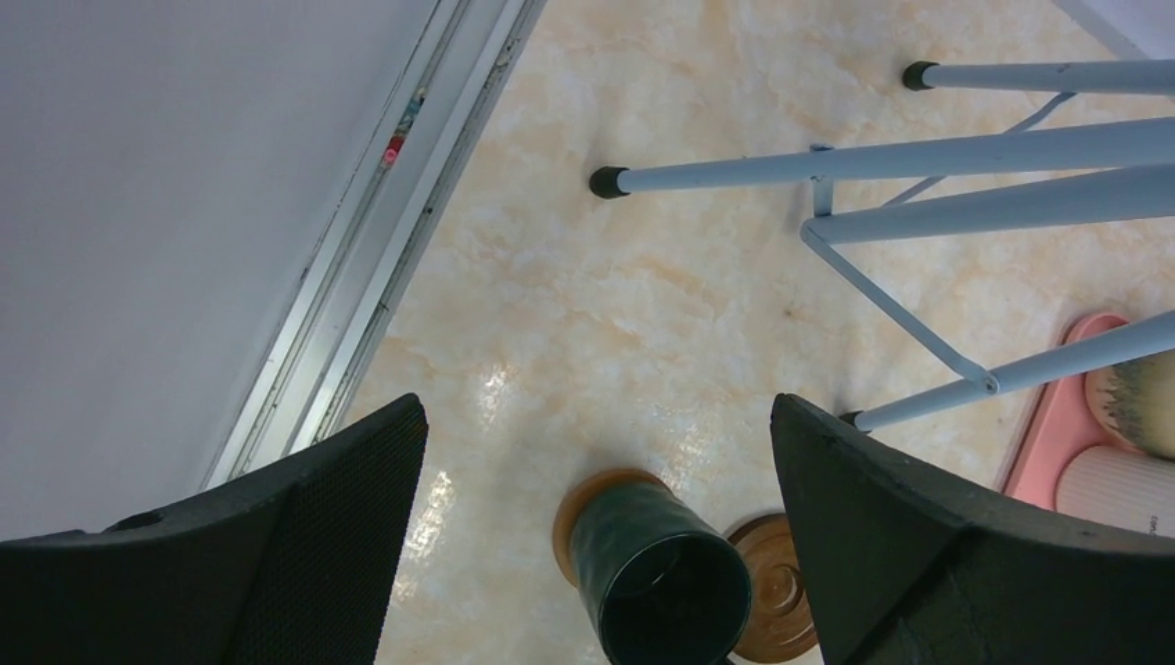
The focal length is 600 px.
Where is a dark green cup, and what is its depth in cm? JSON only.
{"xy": [663, 575], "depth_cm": 39.0}
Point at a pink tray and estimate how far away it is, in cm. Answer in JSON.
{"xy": [1066, 430], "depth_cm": 49.1}
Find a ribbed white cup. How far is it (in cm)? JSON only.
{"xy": [1116, 488], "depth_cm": 45.4}
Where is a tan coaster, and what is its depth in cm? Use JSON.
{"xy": [780, 631], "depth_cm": 43.5}
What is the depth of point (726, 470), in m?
0.42
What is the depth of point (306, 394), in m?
0.37
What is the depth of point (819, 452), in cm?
11.6
